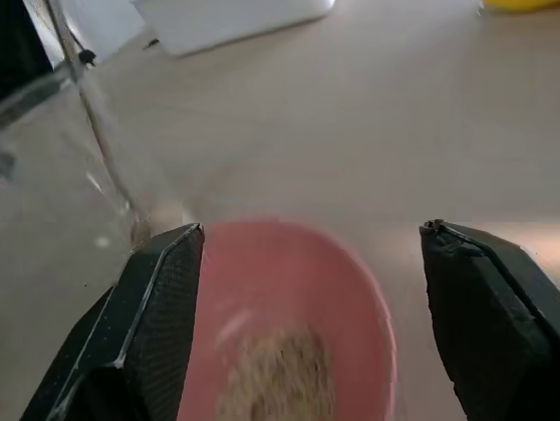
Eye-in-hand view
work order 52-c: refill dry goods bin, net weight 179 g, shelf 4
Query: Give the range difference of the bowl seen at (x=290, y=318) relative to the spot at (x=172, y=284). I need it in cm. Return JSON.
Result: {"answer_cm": 9}
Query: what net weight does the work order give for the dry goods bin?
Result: the net weight listed is 179 g.
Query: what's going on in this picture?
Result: two dark gripper fingers are held over a pale surface around a pink container with tan bits in it, with a clear container at the left and a white one at the back.
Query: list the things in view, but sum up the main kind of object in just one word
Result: containers
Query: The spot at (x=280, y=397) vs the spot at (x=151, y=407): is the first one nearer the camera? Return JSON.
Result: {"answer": false}
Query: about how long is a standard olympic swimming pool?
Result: 50 metres
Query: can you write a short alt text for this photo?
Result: a robot gripper's dark fingers reach toward a pink container with something tan and crumbly inside.
